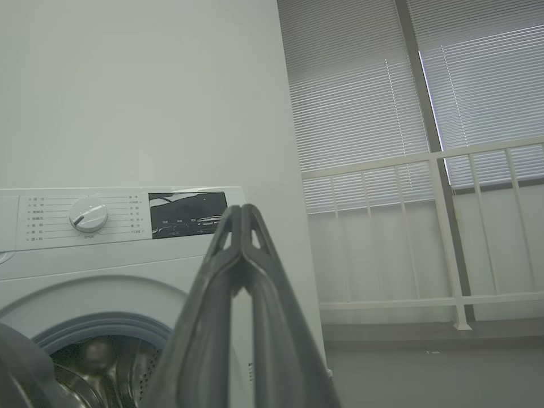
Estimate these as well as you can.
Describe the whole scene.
A dark gripper points forward in the middle of the view, with a white front-loading washing machine on the left, its round door open to show a metal drum. On the right, a white railing stands in front of windows covered by horizontal blinds. The walls are plain and pale, and the light is rather dim.
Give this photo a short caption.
Gripper in front of a washing machine
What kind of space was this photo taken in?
An indoor room with plain white walls
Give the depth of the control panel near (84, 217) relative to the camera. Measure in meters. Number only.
0.42
